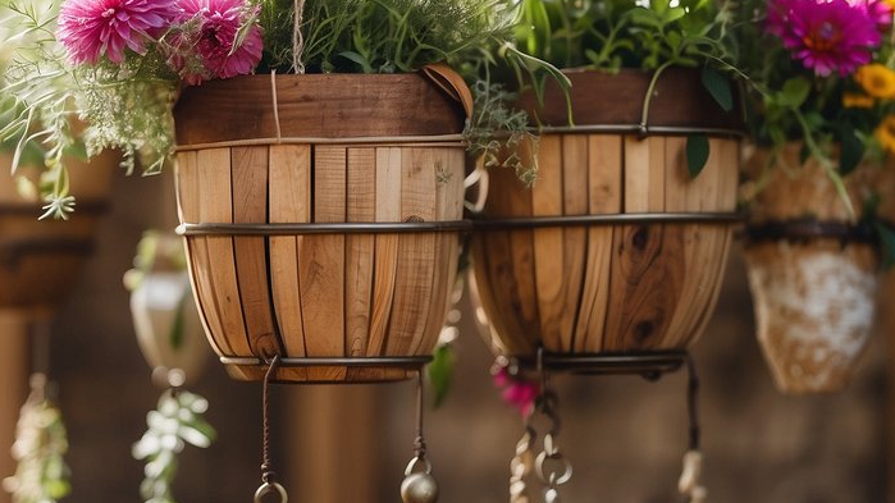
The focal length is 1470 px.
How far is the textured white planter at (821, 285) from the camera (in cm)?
152.1
